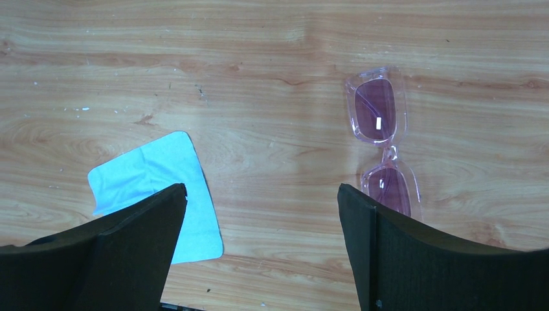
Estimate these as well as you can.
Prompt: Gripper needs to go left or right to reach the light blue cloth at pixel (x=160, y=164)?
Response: left

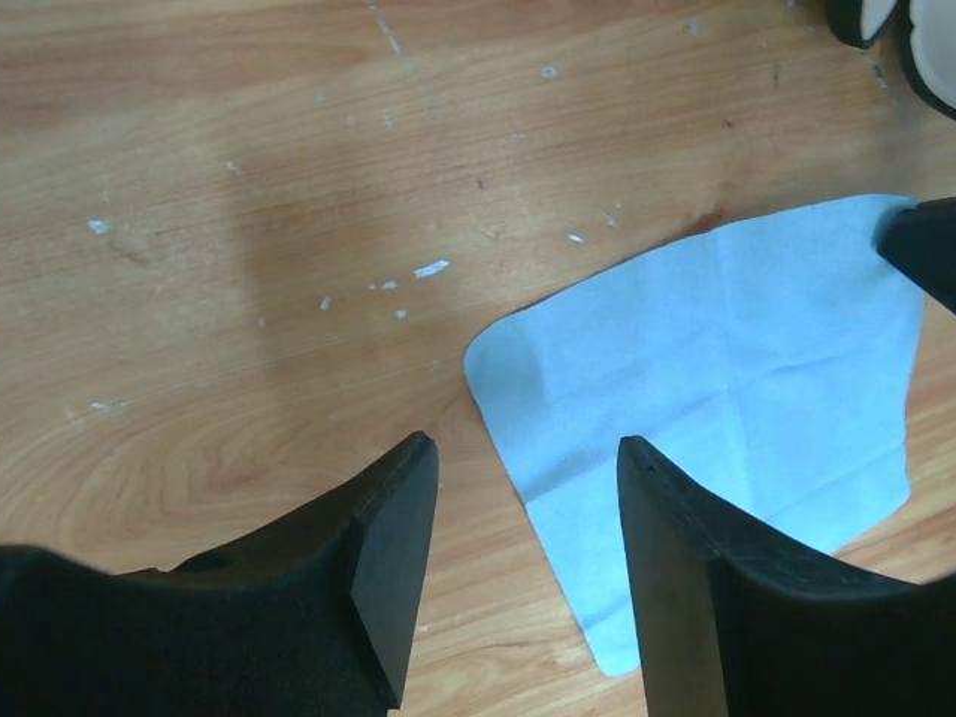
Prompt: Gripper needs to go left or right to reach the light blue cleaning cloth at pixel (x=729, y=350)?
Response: right

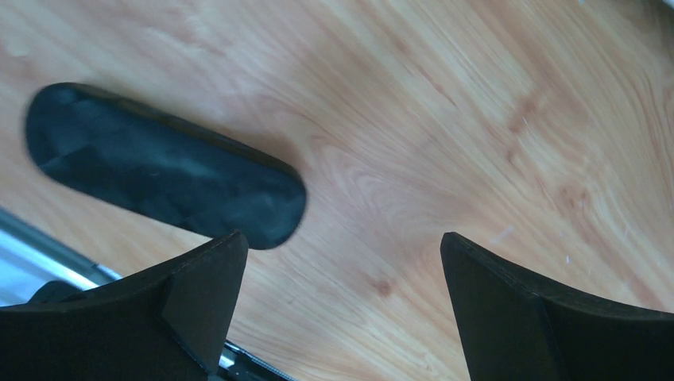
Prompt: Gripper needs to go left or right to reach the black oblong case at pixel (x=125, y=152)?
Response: left

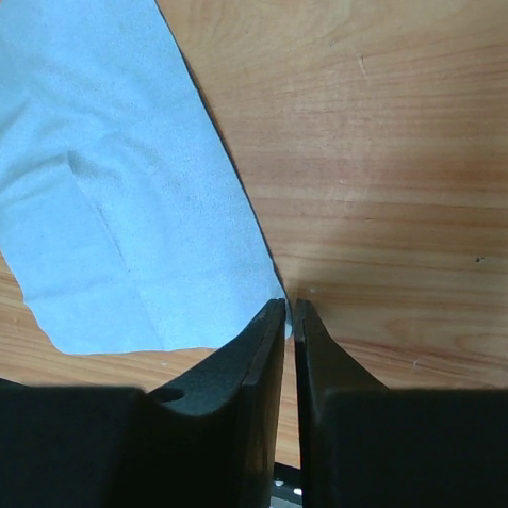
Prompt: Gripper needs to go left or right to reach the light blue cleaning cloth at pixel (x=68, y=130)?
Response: left

